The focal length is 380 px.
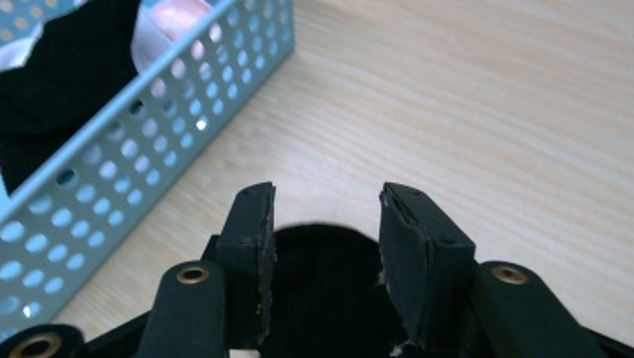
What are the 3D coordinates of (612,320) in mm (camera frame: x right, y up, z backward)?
(146, -70, -195)

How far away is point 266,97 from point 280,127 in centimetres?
2.8

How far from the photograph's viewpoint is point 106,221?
0.197 metres

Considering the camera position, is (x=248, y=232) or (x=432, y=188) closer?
(x=248, y=232)

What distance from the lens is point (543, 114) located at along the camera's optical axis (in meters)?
0.256

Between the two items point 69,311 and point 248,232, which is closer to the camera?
point 248,232

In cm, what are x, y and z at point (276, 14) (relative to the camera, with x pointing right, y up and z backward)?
(-2.6, 10.4, -24.2)

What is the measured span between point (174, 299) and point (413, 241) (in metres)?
0.048

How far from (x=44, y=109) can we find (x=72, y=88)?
23mm

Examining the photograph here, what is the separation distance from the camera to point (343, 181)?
0.236 m

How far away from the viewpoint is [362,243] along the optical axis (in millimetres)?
211

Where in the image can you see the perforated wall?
(151, 179)

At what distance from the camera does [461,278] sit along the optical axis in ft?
0.242

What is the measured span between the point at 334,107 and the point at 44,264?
0.625ft

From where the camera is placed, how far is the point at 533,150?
0.799 feet

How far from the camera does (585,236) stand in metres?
0.216

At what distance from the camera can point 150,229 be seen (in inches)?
8.83

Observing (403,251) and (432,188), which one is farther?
(432,188)
